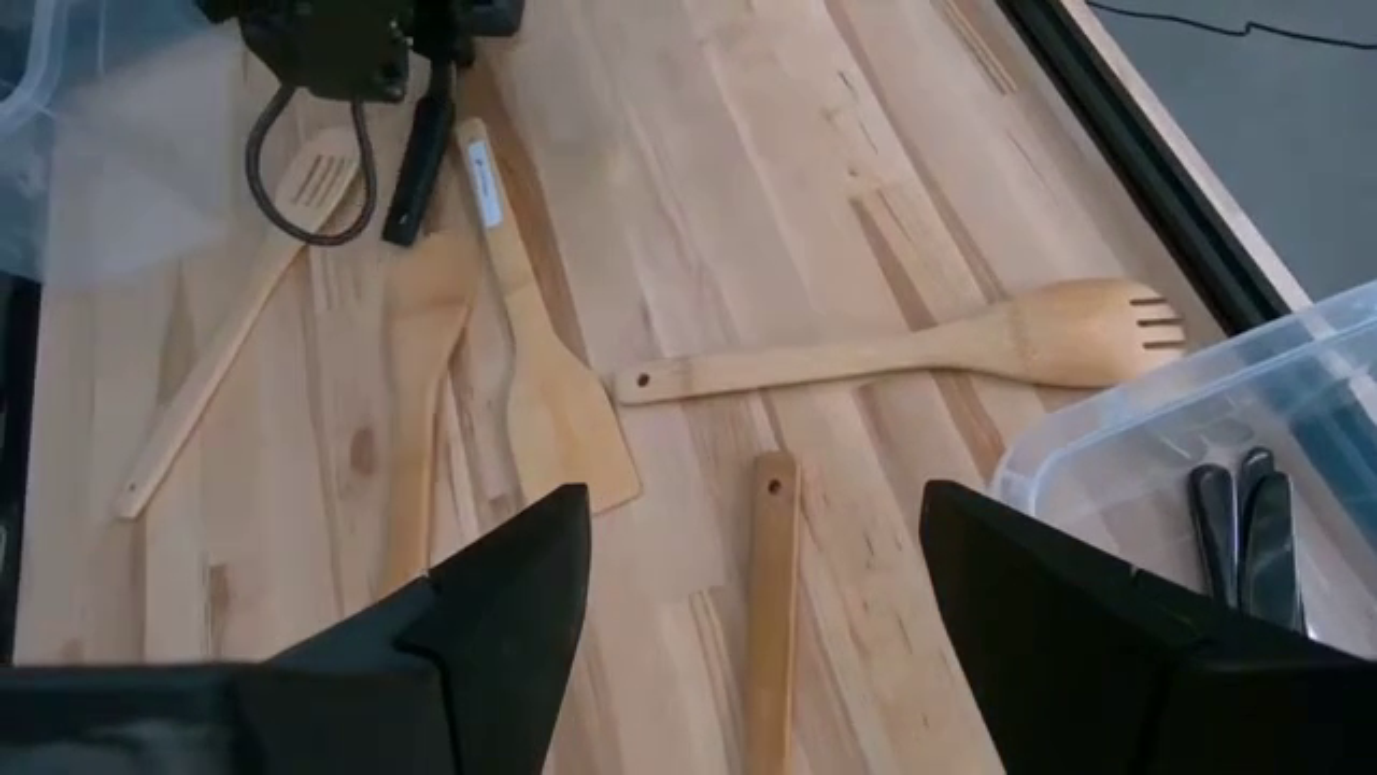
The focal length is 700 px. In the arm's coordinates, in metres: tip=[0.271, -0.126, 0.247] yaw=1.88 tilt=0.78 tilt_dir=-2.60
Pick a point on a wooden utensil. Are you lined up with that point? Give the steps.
Wooden utensil: at (1087, 332)
Spot straight below the gripper: (840, 624)
Offset right in the image: about 0.135 m
Offset up in the image: about 0.137 m
Image right, in the arm's axes = (cos(yaw), sin(yaw)) = (cos(1.88), sin(1.88)) = (-0.304, 0.953)
Image up, in the arm's axes = (-sin(yaw), cos(yaw)) = (-0.953, -0.304)
Move = offset right * image right + offset up * image up = 0.135 * (-0.304, 0.953) + 0.137 * (-0.953, -0.304) = (-0.172, 0.087) m
Goal = tip + move = (0.271, -0.126) + (-0.172, 0.087) = (0.099, -0.039) m
Length of the move = sqrt((-0.172)^2 + 0.087^2) = 0.193 m
Lined up (within 0.02 m)? 0.193 >= 0.02, so no
